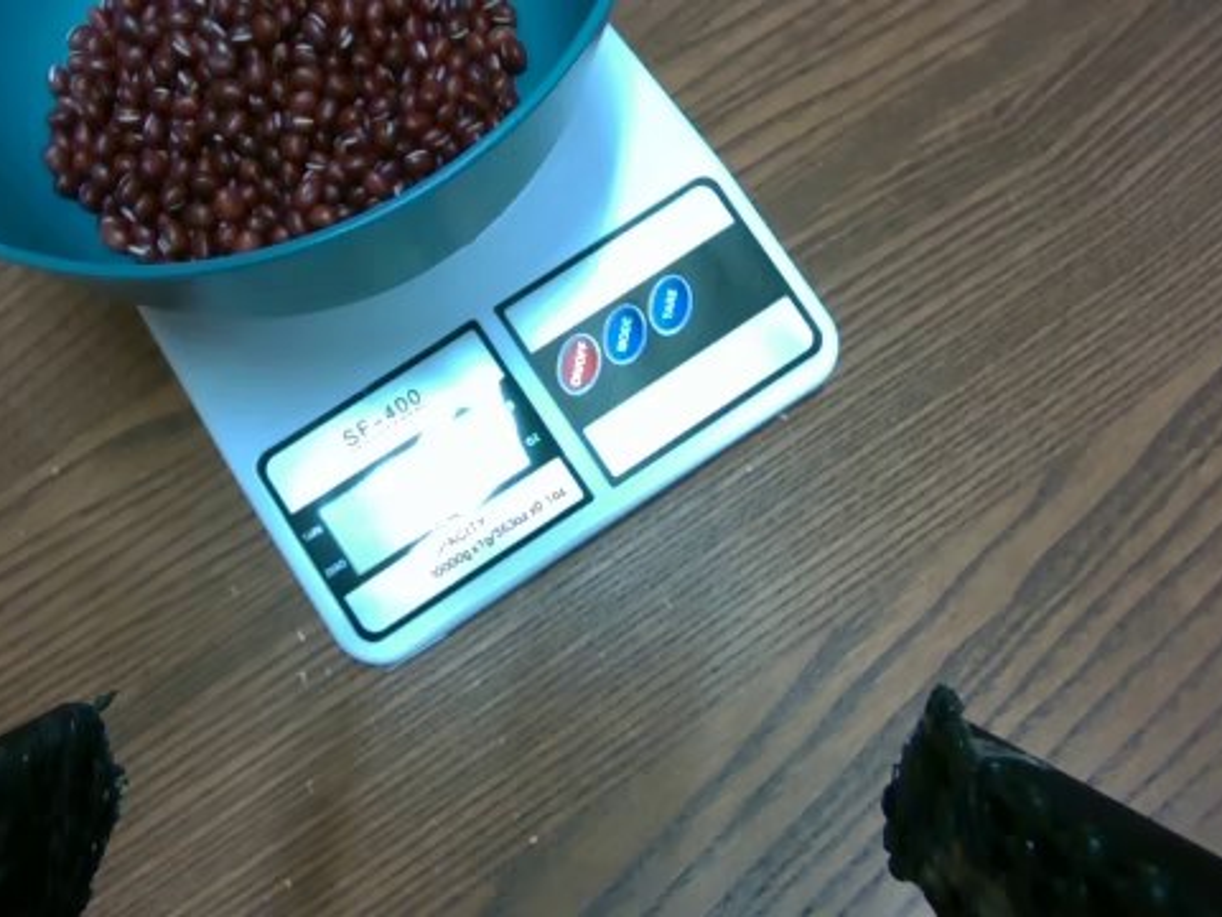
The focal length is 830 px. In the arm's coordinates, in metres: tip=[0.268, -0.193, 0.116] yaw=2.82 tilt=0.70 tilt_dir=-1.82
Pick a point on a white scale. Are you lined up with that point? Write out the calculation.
White scale: at (451, 421)
Spot straight below the gripper: (546, 703)
Offset right in the image ≈ -0.023 m
Offset up in the image ≈ 0.070 m
Image right, in the arm's axes = (cos(yaw), sin(yaw)) = (cos(2.82), sin(2.82)) = (-0.949, 0.316)
Image up, in the arm's axes = (-sin(yaw), cos(yaw)) = (-0.316, -0.949)
Move = offset right × image right + offset up × image up = -0.023 × (-0.949, 0.316) + 0.070 × (-0.316, -0.949) = (0.000, -0.074) m
New position = tip + move = (0.268, -0.193) + (0.000, -0.074) = (0.268, -0.267) m
Distance to move = √(0.000² + (-0.074)²) = 0.074 m
Lined up (within 0.02 m)? 0.074 ≥ 0.02, so no
